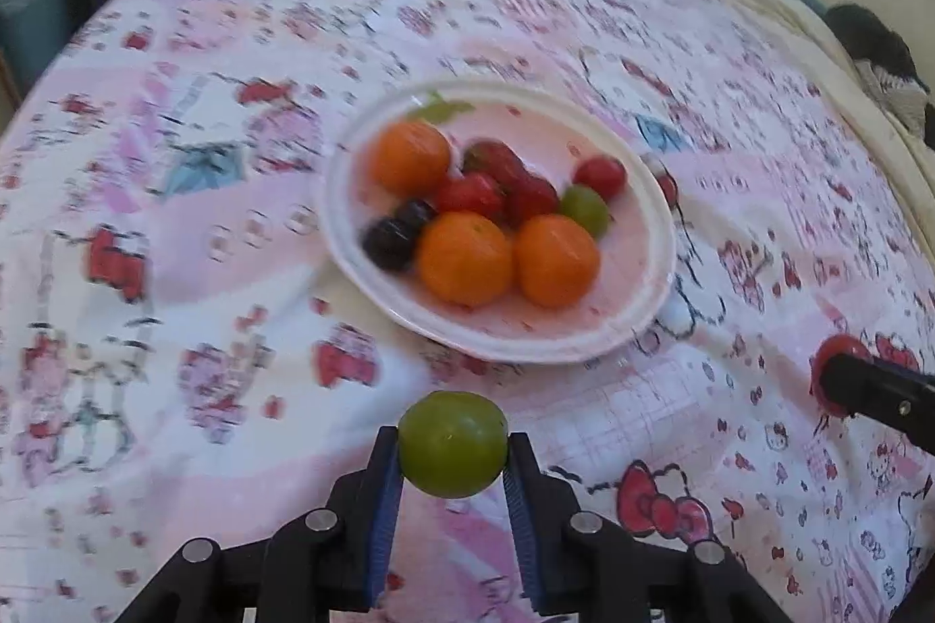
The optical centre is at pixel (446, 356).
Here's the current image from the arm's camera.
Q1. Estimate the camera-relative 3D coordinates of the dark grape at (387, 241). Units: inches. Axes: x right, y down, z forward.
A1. (-1.2, -1.7, 7.2)

